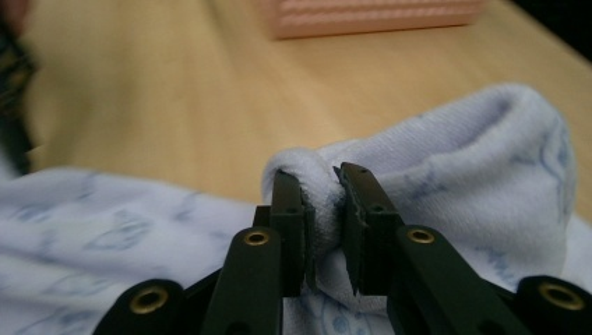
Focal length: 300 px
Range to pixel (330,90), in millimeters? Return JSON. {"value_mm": 290}
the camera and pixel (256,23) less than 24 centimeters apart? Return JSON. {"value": false}
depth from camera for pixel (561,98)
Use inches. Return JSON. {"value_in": 13.1}
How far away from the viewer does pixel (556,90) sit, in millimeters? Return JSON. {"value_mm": 342}
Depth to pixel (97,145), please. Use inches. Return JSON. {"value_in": 8.7}
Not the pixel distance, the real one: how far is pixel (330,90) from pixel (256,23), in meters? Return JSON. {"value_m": 0.128}
